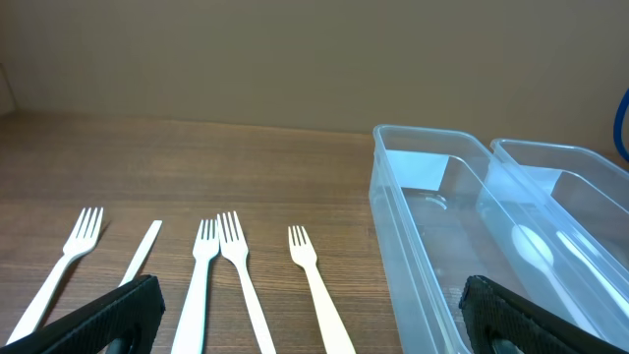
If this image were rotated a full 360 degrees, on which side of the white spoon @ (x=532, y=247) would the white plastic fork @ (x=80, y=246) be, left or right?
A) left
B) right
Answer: A
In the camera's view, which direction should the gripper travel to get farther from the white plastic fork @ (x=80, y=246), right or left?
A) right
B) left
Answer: A
